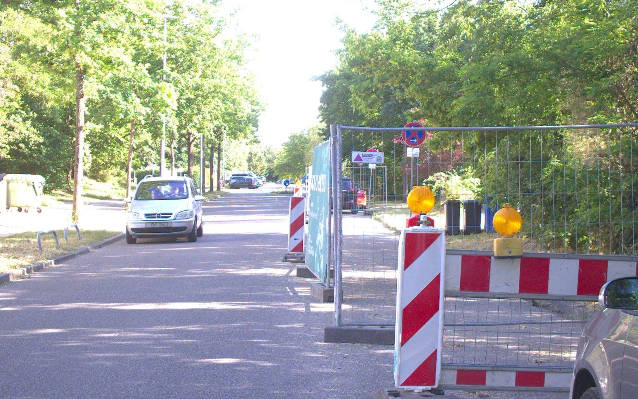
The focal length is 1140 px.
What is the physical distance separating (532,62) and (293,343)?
718cm

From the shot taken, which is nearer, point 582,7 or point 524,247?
point 582,7

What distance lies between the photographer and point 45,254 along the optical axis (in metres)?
21.4

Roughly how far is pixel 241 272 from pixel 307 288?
289cm

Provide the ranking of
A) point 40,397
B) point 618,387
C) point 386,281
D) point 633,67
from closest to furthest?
point 618,387 → point 40,397 → point 633,67 → point 386,281

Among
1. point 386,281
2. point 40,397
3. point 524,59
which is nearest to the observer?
point 40,397

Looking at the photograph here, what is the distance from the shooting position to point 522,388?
760 cm

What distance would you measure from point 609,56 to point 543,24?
3.91 meters

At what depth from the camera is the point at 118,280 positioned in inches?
675

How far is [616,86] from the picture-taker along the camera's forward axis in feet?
47.5

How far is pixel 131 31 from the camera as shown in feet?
98.8

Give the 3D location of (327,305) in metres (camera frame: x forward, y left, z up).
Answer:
(13.68, -0.13, -1.31)

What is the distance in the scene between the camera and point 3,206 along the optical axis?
134ft

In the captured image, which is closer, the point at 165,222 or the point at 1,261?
the point at 1,261

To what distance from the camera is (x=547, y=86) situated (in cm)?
1684

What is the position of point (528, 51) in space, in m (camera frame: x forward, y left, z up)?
(18.81, -3.50, 2.36)

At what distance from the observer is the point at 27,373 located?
9018mm

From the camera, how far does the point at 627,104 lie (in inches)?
630

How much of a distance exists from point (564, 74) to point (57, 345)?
28.5 ft

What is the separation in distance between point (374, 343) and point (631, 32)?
351 inches

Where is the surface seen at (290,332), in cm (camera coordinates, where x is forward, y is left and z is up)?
(1116, 25, -133)

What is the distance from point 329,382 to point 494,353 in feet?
7.36

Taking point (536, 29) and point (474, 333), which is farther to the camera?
point (536, 29)
